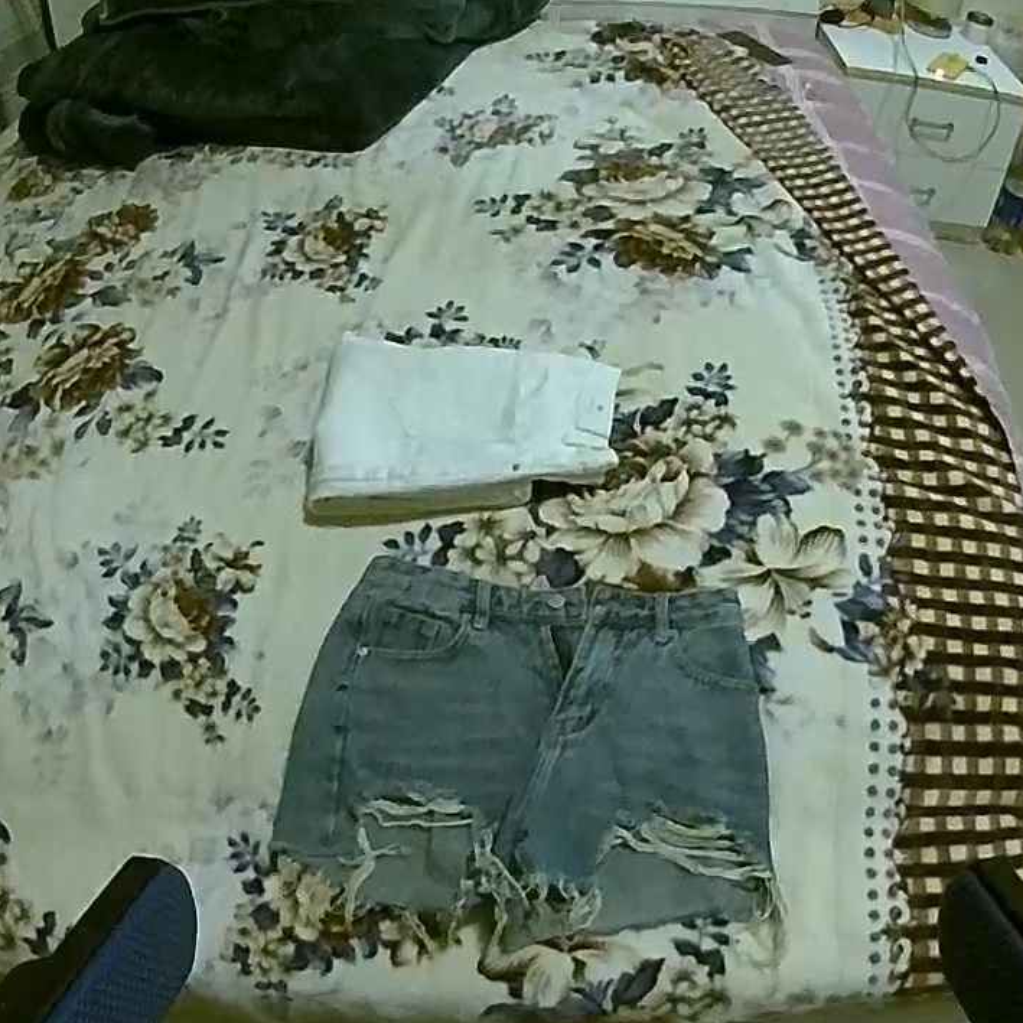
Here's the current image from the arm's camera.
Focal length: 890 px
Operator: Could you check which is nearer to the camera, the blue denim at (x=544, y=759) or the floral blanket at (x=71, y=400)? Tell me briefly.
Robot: I'd say the blue denim.
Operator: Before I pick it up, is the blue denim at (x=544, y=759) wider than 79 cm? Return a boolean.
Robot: false
